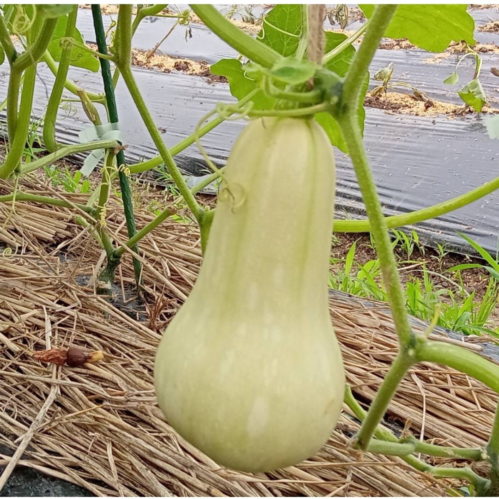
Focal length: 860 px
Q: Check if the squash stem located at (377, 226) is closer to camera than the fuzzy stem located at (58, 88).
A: yes
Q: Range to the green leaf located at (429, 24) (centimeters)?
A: 82.6 centimeters
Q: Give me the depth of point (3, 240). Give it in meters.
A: 1.056 meters
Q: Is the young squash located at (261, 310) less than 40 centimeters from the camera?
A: no
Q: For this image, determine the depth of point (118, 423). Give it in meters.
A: 0.760 meters
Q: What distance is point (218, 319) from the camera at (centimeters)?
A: 56.2 centimeters
